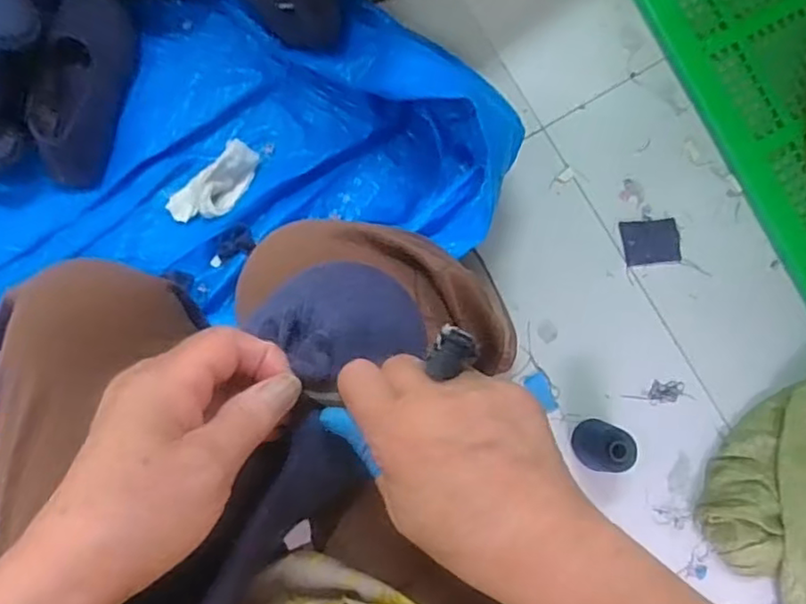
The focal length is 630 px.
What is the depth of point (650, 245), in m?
0.86
